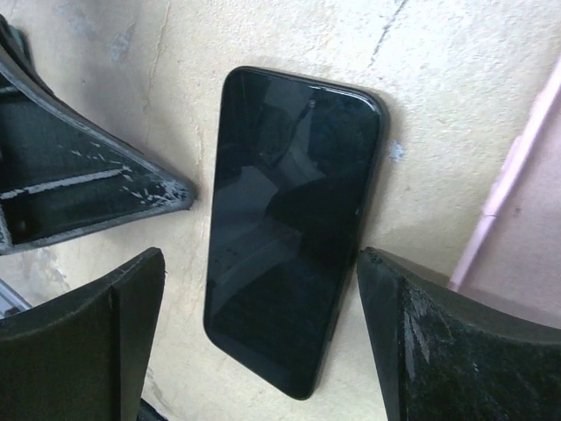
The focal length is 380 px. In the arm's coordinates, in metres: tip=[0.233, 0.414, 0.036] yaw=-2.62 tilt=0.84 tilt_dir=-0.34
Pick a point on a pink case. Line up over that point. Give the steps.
Pink case: pixel (543, 267)
Going straight down, the gripper lands at: (284, 243)
Offset right in the picture ~ 0.090 m
Offset up in the picture ~ 0.007 m, ignoring height (the point only appears below the landing spot because of the viewpoint)
Picture right, in the arm's axes = (cos(yaw), sin(yaw)) = (cos(-2.62), sin(-2.62)) = (-0.867, -0.498)
Picture up, in the arm's axes = (-sin(yaw), cos(yaw)) = (0.498, -0.867)
Move = offset right * picture right + offset up * picture up = 0.090 * (-0.867, -0.498) + 0.007 * (0.498, -0.867) = (-0.075, -0.051) m
New position = tip + move = (0.233, 0.414) + (-0.075, -0.051) = (0.158, 0.363) m
Length of the move = sqrt((-0.075)**2 + (-0.051)**2) = 0.091 m
Lined up already (within 0.02 m)? 0.091 >= 0.02, so no
